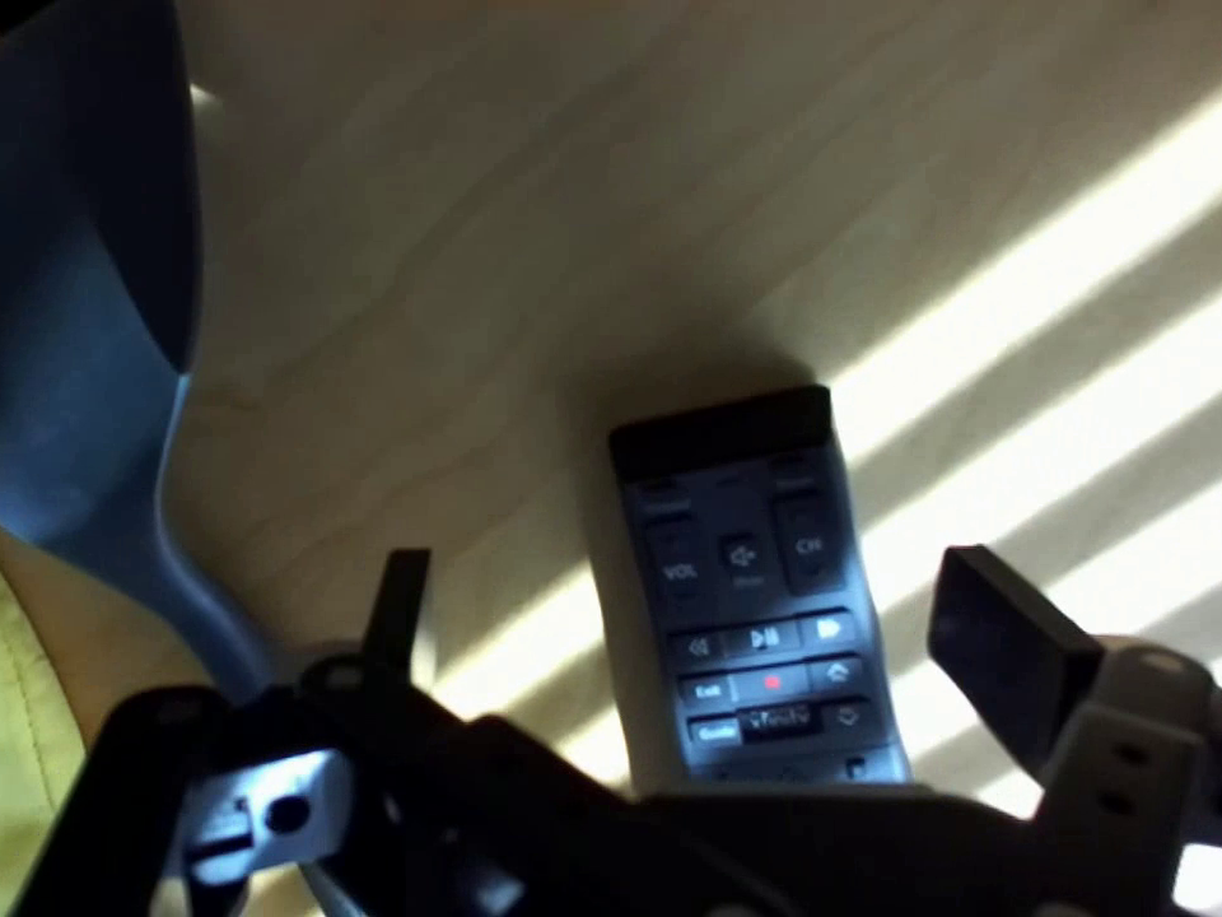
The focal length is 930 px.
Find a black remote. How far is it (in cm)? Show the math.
Location: (731, 473)
Edge pixels: (652, 626), (864, 581)
Apparent size = sqrt((864 - 652)**2 + (626 - 581)**2) = 217 px
True size ~ 4.1 cm
Distance = focal length * true size / apparent size = 930 * 4.1 / 217 = 17.6 cm
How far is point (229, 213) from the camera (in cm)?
20.4
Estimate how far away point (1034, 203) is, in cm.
17.0
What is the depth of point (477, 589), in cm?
21.4
